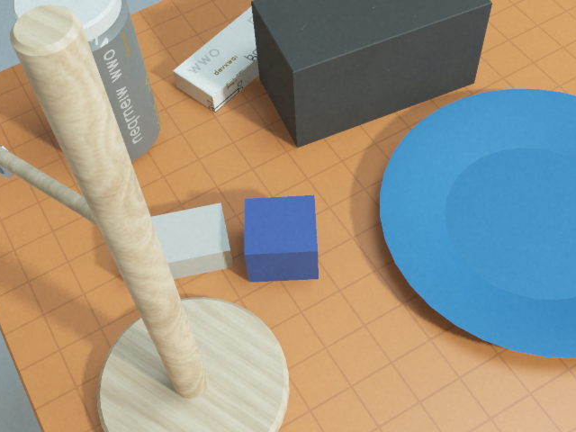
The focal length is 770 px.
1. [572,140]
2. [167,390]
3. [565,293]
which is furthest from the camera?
[572,140]

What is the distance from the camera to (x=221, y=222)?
568 millimetres

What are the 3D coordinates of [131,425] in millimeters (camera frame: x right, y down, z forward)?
(-101, 136, 499)

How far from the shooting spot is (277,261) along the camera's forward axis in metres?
0.54

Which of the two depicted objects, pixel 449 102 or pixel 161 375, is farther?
pixel 449 102

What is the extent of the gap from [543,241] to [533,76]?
16.7 cm

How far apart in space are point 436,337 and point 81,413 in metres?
0.25

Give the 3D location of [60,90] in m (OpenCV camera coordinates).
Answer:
(-0.076, -0.042, 0.256)

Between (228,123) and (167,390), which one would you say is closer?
(167,390)

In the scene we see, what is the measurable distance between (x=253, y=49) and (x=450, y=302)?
28.0 centimetres

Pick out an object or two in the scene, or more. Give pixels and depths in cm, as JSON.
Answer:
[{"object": "block", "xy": [281, 238], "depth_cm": 54.0}, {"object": "plate", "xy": [523, 220], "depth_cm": 58.1}, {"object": "box", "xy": [221, 65], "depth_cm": 65.9}]

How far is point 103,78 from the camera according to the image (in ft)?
1.79

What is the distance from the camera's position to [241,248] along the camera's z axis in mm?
584

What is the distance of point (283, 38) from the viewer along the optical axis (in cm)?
57.7

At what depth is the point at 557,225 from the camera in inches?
22.75

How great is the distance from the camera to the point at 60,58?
24.5 cm

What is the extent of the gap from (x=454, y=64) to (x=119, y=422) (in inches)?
14.84

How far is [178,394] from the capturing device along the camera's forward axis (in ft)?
1.67
